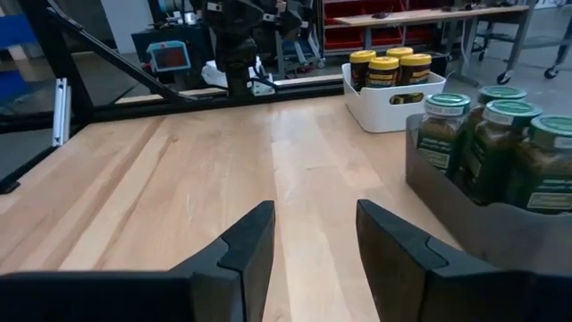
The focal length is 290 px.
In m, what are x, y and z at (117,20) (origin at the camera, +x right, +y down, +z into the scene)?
(-2.490, -2.096, 4.189)

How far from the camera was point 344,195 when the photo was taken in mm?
364

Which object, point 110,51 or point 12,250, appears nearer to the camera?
point 12,250

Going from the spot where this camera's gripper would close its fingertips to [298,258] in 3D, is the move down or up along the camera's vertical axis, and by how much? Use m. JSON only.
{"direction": "down", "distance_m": 0.075}

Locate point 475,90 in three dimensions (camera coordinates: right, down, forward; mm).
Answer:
(2013, -771, 3052)

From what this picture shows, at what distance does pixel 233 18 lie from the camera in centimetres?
42.6

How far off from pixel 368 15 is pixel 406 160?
138.92 inches

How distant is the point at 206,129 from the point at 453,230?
0.461 metres

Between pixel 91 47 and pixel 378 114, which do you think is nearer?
pixel 378 114

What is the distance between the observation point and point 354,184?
382 mm

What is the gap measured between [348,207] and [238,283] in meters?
0.301

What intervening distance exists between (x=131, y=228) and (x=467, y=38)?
422.1 cm

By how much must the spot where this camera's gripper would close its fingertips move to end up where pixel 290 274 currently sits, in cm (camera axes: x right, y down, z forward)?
(-0.8, 8.5, 16.0)

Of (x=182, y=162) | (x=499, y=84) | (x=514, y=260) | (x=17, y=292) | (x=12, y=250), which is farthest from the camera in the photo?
(x=499, y=84)

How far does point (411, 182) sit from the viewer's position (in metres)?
0.360

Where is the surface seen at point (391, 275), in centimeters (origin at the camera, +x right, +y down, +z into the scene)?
(2.8, 3.0, 7.7)

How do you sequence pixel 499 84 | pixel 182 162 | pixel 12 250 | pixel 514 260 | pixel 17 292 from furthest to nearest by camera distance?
1. pixel 499 84
2. pixel 182 162
3. pixel 12 250
4. pixel 514 260
5. pixel 17 292

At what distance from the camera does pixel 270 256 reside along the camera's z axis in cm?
8.9

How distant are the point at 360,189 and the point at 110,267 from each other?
296 millimetres

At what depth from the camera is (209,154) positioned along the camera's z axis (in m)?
0.488

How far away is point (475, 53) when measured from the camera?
3.973 metres

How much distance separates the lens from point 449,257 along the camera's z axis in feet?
0.208

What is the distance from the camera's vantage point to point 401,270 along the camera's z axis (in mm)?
72

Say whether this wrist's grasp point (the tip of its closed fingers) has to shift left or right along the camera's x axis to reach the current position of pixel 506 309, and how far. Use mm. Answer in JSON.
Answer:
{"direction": "right", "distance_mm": 22}

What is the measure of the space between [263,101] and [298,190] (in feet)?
1.188

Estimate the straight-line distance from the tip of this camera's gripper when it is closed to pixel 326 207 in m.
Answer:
0.242

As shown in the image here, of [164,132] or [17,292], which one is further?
[164,132]
